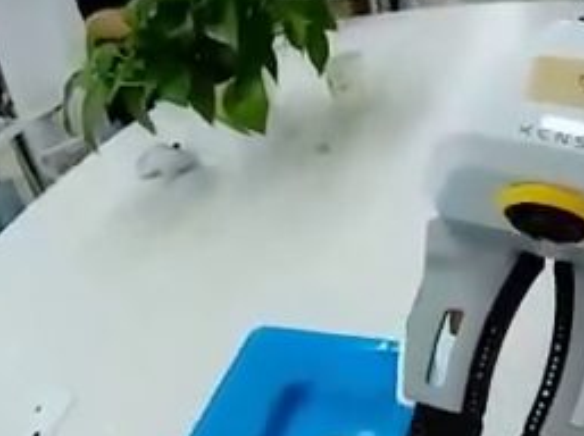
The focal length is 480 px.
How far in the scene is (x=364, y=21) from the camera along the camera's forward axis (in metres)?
1.592

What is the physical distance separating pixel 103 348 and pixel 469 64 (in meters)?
0.784

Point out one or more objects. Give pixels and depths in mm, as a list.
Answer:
- leafy plant [210,14]: 513 mm

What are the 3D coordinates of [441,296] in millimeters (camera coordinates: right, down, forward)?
(51, 27, 156)

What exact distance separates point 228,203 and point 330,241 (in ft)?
0.623

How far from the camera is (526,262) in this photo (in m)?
0.148

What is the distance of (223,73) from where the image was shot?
57.3 cm

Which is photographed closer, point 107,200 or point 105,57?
point 105,57

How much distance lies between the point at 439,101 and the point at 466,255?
0.615 m

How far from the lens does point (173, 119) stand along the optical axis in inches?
42.63

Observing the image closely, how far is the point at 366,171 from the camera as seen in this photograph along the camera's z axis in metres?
0.568

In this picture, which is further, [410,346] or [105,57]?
[105,57]

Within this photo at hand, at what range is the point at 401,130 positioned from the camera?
0.647 meters

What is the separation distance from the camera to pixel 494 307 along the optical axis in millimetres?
147

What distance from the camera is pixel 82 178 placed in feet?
3.144

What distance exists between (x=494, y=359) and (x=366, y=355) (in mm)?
129

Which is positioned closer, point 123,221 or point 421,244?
point 421,244

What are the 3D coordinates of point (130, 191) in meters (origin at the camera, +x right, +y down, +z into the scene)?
(-0.275, -0.048, 0.777)
